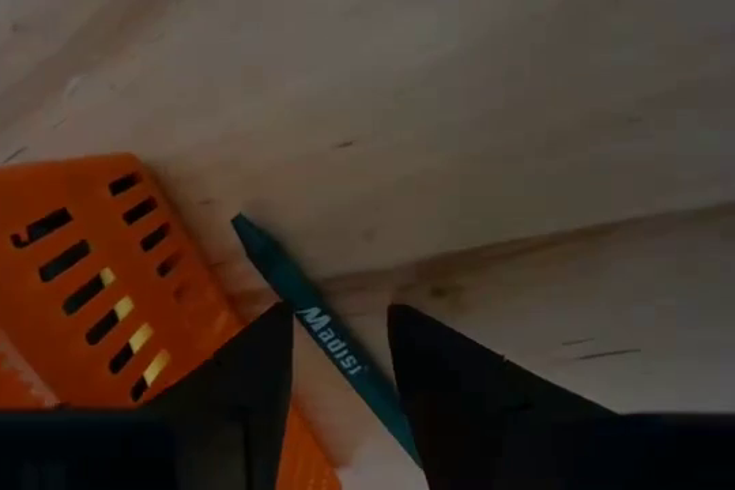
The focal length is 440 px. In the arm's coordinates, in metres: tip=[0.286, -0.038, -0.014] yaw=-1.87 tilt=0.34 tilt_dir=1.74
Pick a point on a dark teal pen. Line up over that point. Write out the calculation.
Dark teal pen: pixel (279, 266)
Spot straight below the gripper: (349, 325)
Gap right in the picture ≈ -0.016 m
Gap up in the picture ≈ 0.016 m
Picture right, in the arm's axes = (cos(yaw), sin(yaw)) = (cos(-1.87), sin(-1.87)) = (-0.295, -0.956)
Picture up, in the arm's axes = (-sin(yaw), cos(yaw)) = (0.956, -0.295)
Move = gap right × picture right + gap up × picture up = -0.016 × (-0.295, -0.956) + 0.016 × (0.956, -0.295) = (0.020, 0.011) m
New position = tip + move = (0.286, -0.038) + (0.020, 0.011) = (0.306, -0.027) m
Length of the move = √(0.020² + 0.011²) = 0.023 m
Lined up before the move (within 0.02 m)? 0.023 ≥ 0.02, so no
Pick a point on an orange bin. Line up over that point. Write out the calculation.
Orange bin: pixel (48, 272)
Spot straight below the gripper: (349, 325)
Gap right in the picture ≈ -0.044 m
Gap up in the picture ≈ 0.030 m
Picture right, in the arm's axes = (cos(yaw), sin(yaw)) = (cos(-1.87), sin(-1.87)) = (-0.295, -0.956)
Picture up, in the arm's axes = (-sin(yaw), cos(yaw)) = (0.956, -0.295)
Move = gap right × picture right + gap up × picture up = -0.044 × (-0.295, -0.956) + 0.030 × (0.956, -0.295) = (0.042, 0.033) m
New position = tip + move = (0.286, -0.038) + (0.042, 0.033) = (0.328, -0.005) m
Length of the move = √(0.042² + 0.033²) = 0.053 m
Lined up before the move (within 0.02 m)? 0.053 ≥ 0.02, so no
